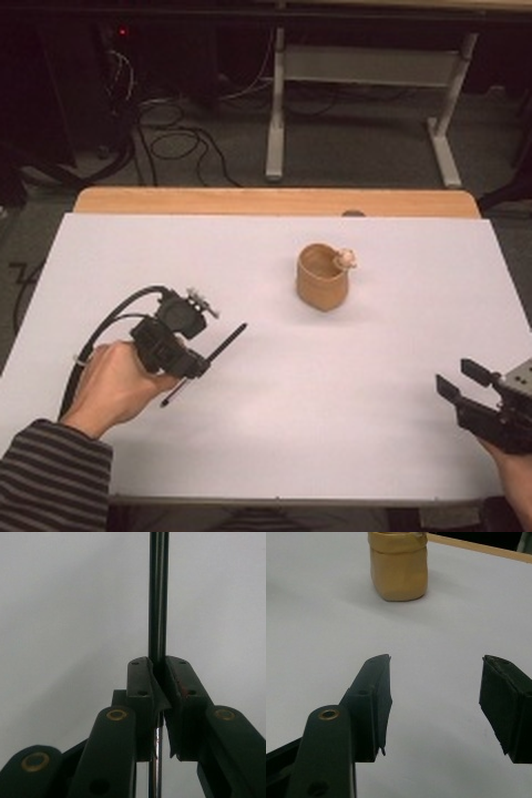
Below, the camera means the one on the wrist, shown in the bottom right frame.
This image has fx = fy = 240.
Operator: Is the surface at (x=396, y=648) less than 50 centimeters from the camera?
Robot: Yes.
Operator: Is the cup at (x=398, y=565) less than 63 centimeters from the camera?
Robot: Yes.
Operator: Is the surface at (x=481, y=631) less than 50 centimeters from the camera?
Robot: Yes.
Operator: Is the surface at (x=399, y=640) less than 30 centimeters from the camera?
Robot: Yes.
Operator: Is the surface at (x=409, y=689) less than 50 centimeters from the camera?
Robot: Yes.
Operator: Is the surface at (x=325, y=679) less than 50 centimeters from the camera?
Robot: Yes.
